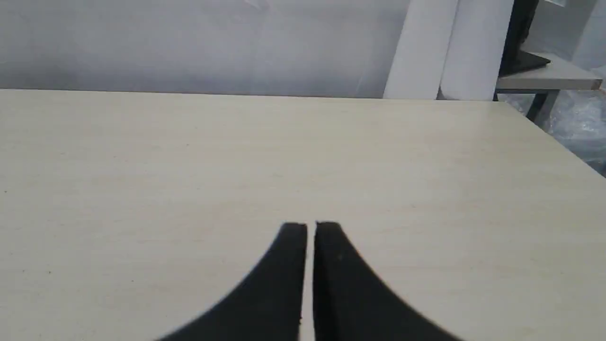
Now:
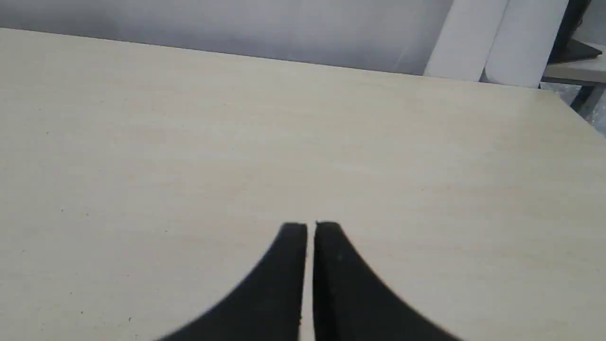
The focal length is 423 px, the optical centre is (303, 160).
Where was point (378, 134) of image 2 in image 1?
[343, 159]
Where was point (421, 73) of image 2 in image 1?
[380, 96]
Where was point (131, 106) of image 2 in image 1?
[94, 155]
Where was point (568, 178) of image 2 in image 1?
[527, 184]
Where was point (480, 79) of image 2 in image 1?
[437, 97]
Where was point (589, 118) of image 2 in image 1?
[546, 124]
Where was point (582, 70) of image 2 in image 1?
[533, 79]
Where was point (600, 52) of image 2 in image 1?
[549, 60]
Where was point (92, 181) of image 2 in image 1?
[55, 235]
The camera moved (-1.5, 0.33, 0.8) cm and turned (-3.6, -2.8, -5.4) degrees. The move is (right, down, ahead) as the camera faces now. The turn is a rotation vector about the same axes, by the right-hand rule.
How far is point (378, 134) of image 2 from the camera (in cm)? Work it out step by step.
In image 1: (343, 159)
Lens distortion: small
Corrected for the turn = (343, 159) rotated by (3.6, 2.8, 5.4) degrees = (365, 137)
Parallax in x = 365 - 378 = -13 px
Pixels from centre = 365 - 303 = 62 px
Depth = (focal length * move right - pixels from centre * move ahead) / parallax = (423 * (-1.5) - 62 * 0.8) / (-13) = (-634.5 - 49.6) / (-13) = -684.1 / (-13) = 52.6 cm
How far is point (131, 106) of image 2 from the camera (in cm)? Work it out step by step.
In image 1: (94, 155)
Lens distortion: small
Corrected for the turn = (94, 155) rotated by (3.6, 2.8, 5.4) degrees = (121, 110)
Parallax in x = 121 - 131 = -10 px
Pixels from centre = 121 - 303 = -182 px
Depth = (focal length * move right - pixels from centre * move ahead) / parallax = (423 * (-1.5) - (-182) * 0.8) / (-10) = (-634.5 - (-145.6)) / (-10) = -488.9 / (-10) = 48.9 cm
